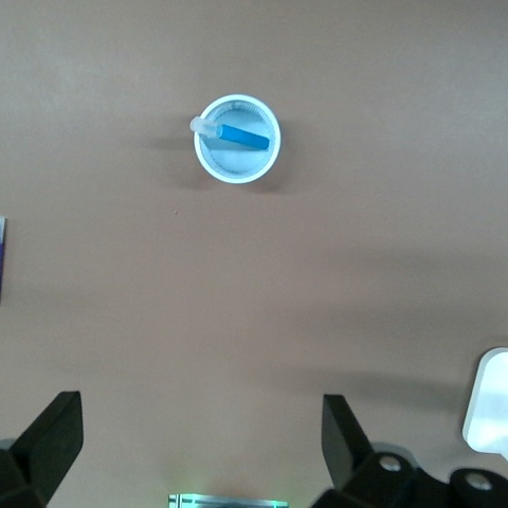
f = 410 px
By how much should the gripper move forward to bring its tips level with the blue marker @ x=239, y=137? Roughly 12.2 in ahead of the tips.
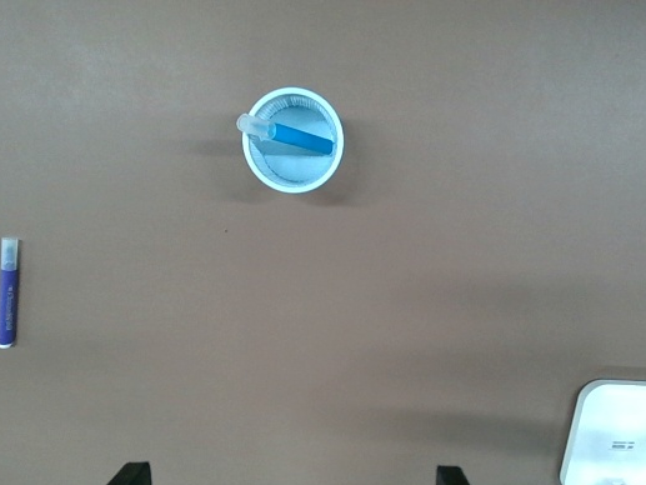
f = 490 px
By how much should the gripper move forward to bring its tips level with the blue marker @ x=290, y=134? Roughly 12.1 in ahead of the tips.
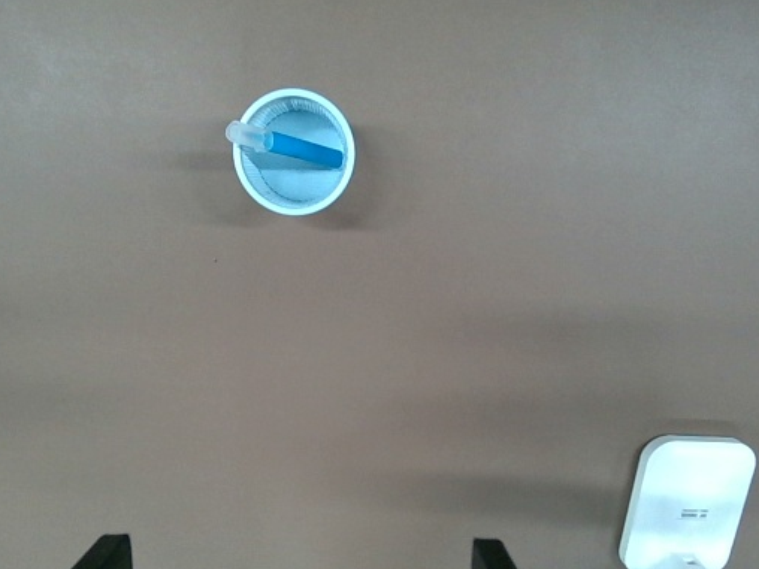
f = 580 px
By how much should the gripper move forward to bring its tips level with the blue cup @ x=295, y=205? Roughly 13.2 in ahead of the tips.
